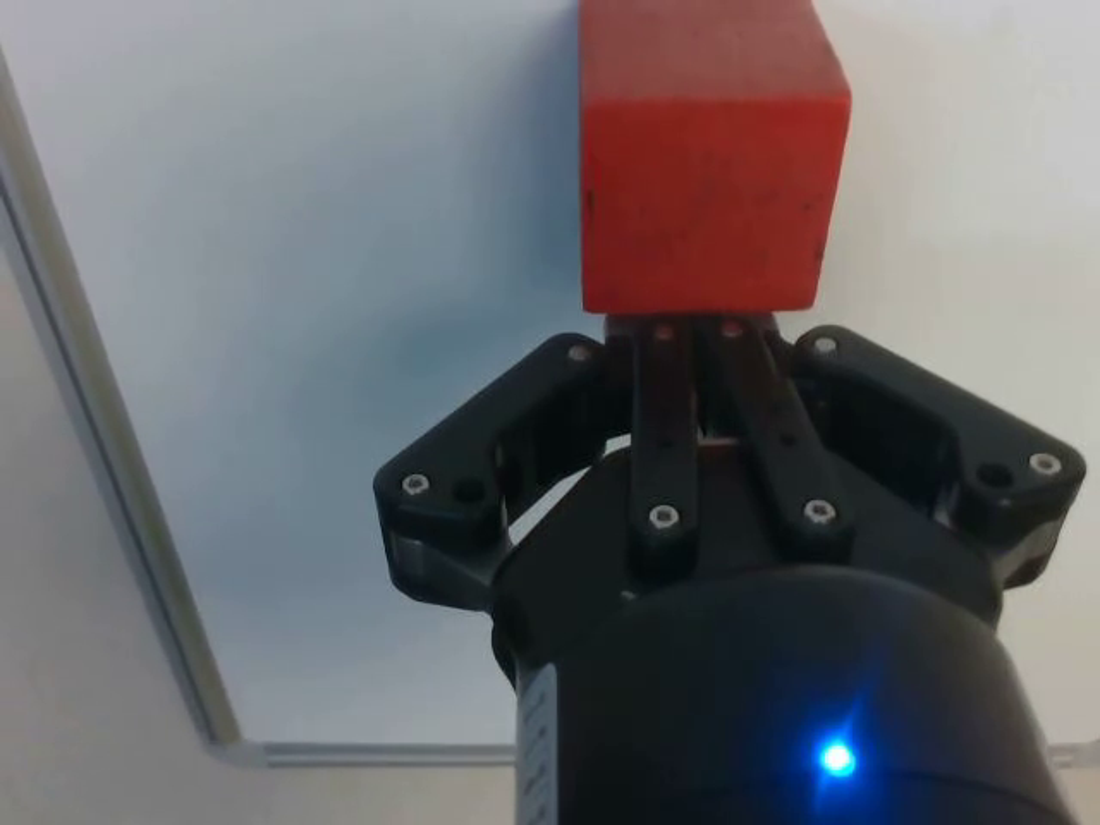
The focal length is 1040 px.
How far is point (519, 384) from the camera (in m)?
0.182
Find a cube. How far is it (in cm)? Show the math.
Pixel: (708, 152)
Endpoints: (580, 158), (841, 158)
Size in pixels = 841 - 580 = 261 px
Actual size ~ 4.4 cm
Distance = focal length * actual size / size in pixels = 1040 * 4.4 / 261 = 17.5 cm
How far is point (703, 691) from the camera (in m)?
0.109
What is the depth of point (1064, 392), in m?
0.307
